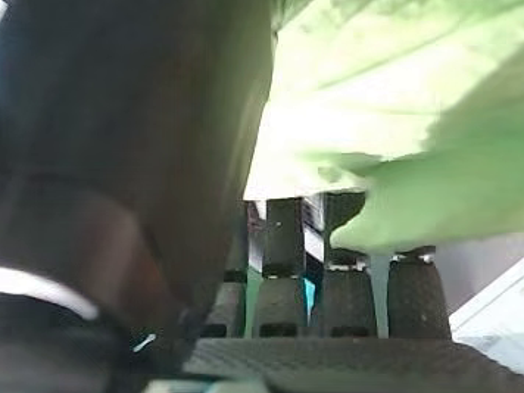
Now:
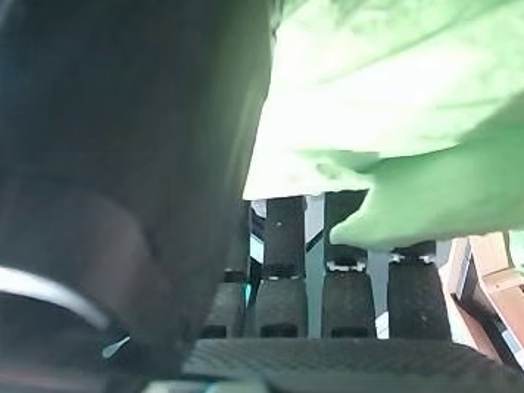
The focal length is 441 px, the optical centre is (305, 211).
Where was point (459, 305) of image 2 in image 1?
out of view
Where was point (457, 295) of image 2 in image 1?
out of view
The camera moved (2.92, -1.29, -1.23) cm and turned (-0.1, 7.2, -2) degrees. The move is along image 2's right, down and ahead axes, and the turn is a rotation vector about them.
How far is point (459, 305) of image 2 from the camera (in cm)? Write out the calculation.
Match in image 1: out of view, so can't triangulate
Depth by eye ≈ 94.7 cm
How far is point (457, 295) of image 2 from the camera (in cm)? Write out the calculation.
Match in image 1: out of view, so can't triangulate
Depth by eye ≈ 94.5 cm
